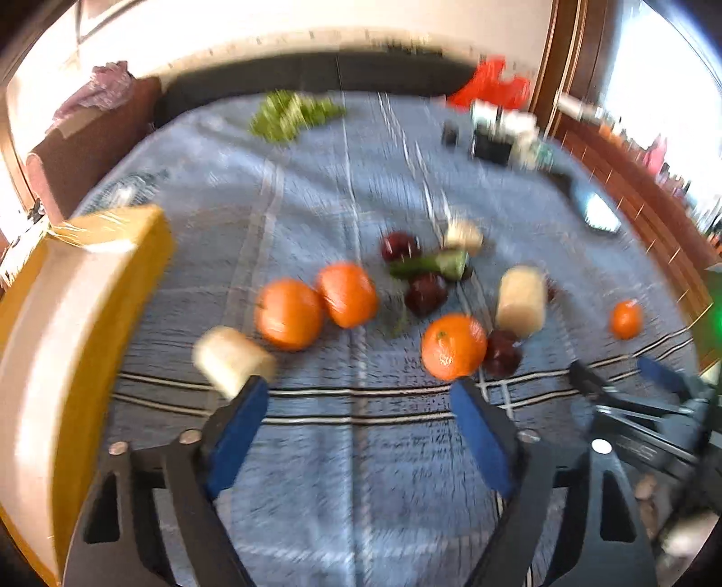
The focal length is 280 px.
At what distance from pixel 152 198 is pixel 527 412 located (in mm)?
404

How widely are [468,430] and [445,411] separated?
5.0 centimetres

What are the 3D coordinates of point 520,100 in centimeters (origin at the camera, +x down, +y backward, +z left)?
(-82.4, -75.1, -64.9)

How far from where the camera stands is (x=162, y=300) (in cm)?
16.8

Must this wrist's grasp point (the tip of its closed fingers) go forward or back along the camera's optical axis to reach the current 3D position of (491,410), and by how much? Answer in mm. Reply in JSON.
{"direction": "back", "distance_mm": 46}

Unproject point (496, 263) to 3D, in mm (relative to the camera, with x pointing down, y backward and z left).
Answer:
(-33, -208, -113)

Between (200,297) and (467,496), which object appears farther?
(200,297)

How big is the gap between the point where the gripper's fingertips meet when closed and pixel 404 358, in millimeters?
37

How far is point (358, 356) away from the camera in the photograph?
15.5 centimetres

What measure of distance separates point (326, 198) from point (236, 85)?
1394 mm

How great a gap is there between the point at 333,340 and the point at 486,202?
222 millimetres

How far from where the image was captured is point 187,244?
202 millimetres

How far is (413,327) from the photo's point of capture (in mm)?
169

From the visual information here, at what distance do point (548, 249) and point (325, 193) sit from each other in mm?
225

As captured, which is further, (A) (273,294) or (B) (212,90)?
(B) (212,90)

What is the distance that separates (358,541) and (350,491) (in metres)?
0.027

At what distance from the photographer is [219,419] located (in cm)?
7.7

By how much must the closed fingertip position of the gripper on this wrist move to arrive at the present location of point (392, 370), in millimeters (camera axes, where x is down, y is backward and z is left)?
(3, -21, -19)

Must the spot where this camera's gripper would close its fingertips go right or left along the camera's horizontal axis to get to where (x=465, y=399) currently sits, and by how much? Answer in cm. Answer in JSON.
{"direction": "right", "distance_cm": 4.1}

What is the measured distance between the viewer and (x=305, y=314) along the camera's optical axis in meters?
0.138

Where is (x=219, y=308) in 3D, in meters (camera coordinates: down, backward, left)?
(0.003, -0.168, 0.093)

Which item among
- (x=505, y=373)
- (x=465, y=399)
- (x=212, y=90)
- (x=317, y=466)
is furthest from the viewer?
(x=212, y=90)

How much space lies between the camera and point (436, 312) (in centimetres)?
17.5

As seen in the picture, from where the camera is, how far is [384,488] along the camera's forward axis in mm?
113

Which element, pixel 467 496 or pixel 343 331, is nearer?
pixel 467 496

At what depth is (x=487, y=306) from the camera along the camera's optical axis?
18.2 cm

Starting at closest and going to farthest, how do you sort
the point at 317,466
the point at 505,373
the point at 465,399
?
the point at 465,399 → the point at 317,466 → the point at 505,373
